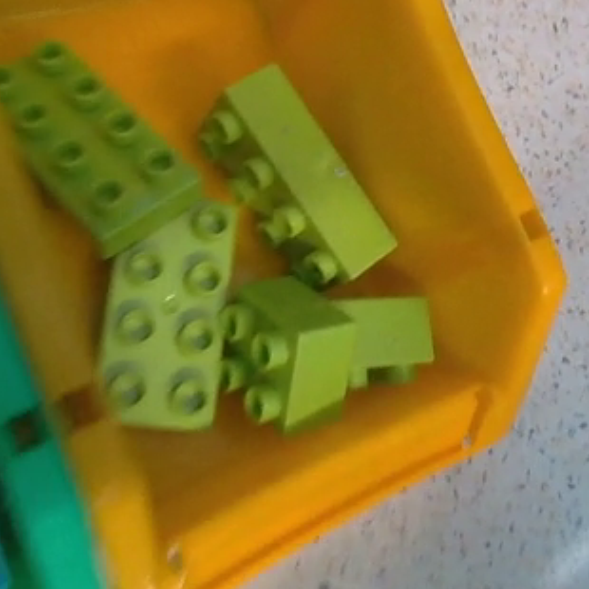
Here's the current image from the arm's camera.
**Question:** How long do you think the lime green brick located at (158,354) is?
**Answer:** 5.5 cm

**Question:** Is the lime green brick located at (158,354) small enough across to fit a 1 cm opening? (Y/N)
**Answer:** N

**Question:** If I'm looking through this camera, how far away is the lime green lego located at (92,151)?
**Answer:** 19.2 cm

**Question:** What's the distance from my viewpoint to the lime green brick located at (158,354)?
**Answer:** 19.1 cm

